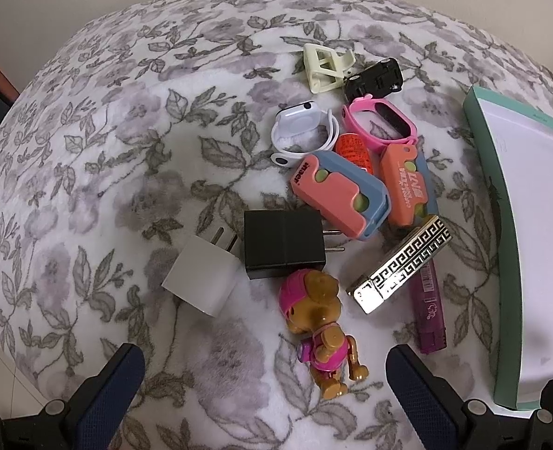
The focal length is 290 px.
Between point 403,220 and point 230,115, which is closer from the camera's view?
point 403,220

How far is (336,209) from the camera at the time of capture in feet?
0.582

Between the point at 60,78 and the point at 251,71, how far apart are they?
0.404 meters

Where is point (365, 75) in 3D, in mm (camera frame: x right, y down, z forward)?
(79, -136, 225)

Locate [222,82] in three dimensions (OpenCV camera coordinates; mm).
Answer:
(-54, -152, 274)

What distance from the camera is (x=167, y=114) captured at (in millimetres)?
267

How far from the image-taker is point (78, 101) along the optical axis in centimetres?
31.8

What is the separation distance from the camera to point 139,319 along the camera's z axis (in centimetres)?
19.1

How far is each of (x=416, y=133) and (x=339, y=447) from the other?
0.798 ft

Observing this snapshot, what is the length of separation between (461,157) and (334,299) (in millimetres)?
182

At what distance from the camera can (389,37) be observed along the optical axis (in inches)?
11.24

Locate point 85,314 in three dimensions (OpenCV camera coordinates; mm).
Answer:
(-164, 71, 197)

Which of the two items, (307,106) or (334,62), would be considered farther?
(334,62)

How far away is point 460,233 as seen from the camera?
0.628 feet

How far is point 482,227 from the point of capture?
191mm

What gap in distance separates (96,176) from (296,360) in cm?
25.5

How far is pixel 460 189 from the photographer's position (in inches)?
8.07

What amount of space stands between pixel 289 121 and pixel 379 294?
0.143m

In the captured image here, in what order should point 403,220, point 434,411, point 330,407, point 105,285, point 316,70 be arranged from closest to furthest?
1. point 434,411
2. point 330,407
3. point 403,220
4. point 105,285
5. point 316,70

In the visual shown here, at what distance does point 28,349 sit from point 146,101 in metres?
0.292

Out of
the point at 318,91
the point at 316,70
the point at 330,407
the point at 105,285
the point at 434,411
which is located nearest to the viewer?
the point at 434,411

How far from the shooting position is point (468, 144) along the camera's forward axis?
22.1 cm

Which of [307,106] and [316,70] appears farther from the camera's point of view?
[316,70]
